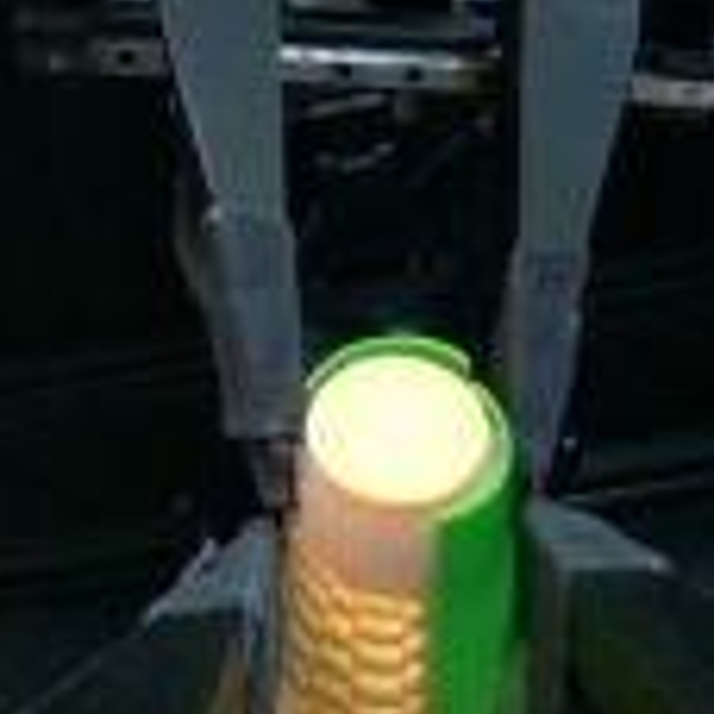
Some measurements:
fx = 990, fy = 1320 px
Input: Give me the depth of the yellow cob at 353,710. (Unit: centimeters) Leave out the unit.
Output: 12.6
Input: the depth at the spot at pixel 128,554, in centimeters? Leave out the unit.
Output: 48.6
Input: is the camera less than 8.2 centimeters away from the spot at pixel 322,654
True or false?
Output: False
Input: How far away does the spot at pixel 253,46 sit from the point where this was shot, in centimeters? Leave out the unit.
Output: 17.4
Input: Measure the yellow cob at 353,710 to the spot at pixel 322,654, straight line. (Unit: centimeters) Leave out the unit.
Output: 0.7
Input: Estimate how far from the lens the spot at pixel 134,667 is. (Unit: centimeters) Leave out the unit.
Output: 9.7
